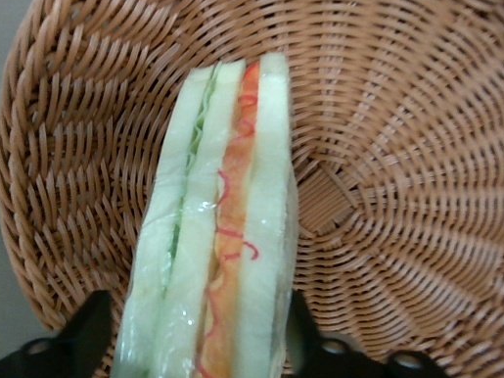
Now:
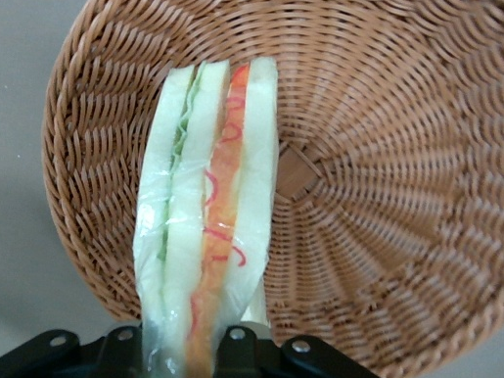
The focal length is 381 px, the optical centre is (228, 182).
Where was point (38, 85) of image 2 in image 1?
[3, 62]
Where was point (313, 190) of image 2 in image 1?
[344, 224]
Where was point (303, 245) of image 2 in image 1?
[323, 290]
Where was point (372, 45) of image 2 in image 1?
[440, 45]
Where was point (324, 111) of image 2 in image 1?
[370, 125]
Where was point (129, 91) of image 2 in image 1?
[119, 78]
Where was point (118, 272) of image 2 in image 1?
hidden
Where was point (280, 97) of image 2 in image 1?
[313, 103]
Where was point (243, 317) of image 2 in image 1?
moved
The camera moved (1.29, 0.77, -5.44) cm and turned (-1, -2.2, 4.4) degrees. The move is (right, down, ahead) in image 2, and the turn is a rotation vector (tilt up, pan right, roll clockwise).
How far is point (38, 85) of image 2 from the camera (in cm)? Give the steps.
In image 1: (3, 62)
Lens distortion: small
Corrected for the turn = (3, 62) rotated by (1, 2.2, -4.4) degrees = (13, 74)
Shift in x = 13 − 38 = -25 px
Pixels from centre = 13 − 228 = -215 px
Depth = (focal length × move right − pixels from centre × move ahead) / shift = (381 × 1.29 − (-215) × (-5.44)) / (-25) = (491.49 − 1169.6) / (-25) = -678.11 / (-25) = 27.1 cm
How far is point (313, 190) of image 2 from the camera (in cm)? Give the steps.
In image 1: (344, 224)
Lens distortion: small
Corrected for the turn = (344, 224) rotated by (1, 2.2, -4.4) degrees = (363, 208)
Shift in x = 363 − 313 = 50 px
Pixels from centre = 363 − 228 = 135 px
Depth = (focal length × move right − pixels from centre × move ahead) / shift = (381 × 1.29 − 135 × (-5.44)) / 50 = (491.49 − (-734.4)) / 50 = 1225.89 / 50 = 24.5 cm
